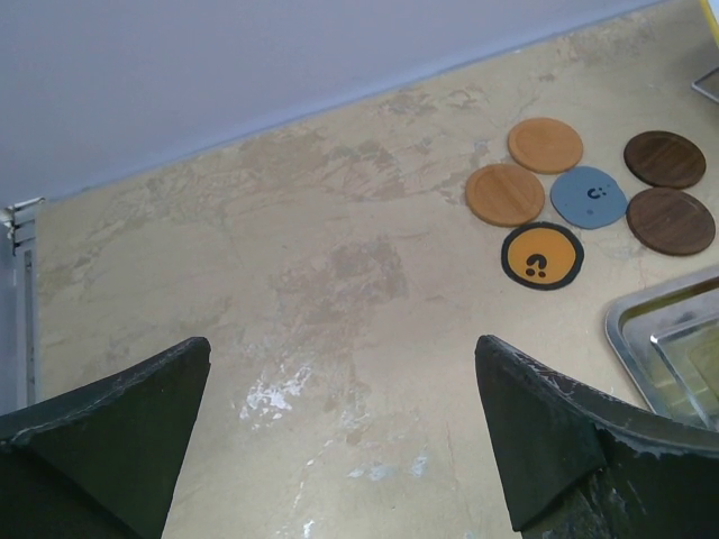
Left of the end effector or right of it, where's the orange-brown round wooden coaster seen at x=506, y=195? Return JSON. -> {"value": "right"}
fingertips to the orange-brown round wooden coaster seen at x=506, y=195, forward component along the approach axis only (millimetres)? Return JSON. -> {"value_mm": 326}
